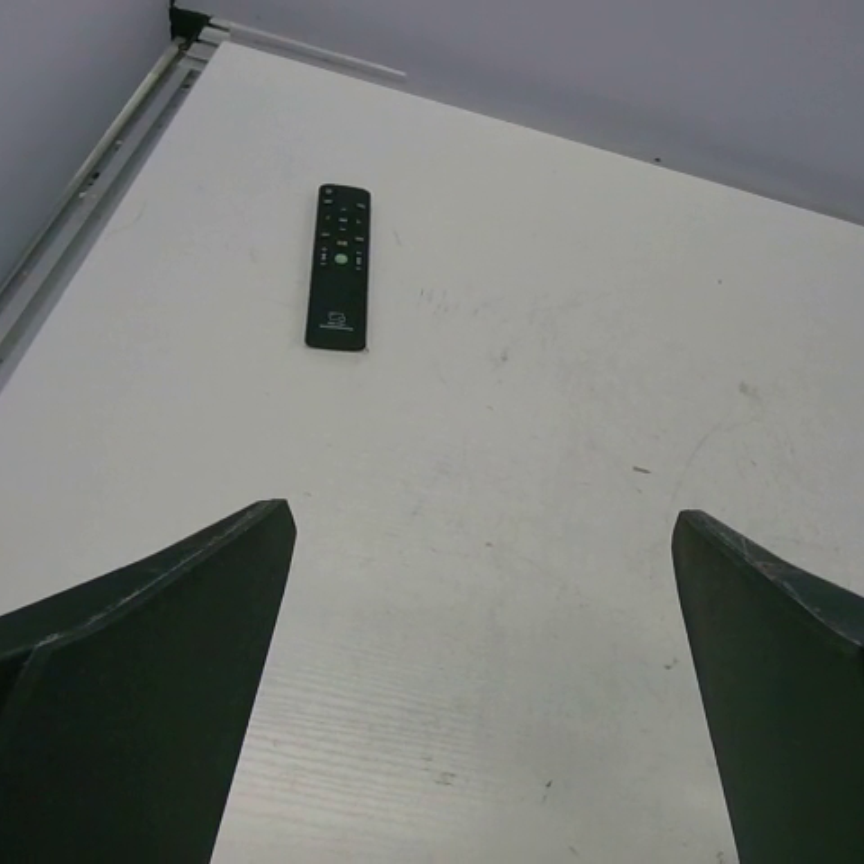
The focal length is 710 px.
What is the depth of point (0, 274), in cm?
46.9
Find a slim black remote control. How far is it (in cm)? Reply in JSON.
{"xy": [337, 301], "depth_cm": 48.0}
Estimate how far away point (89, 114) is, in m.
0.542
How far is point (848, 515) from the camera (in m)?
0.500
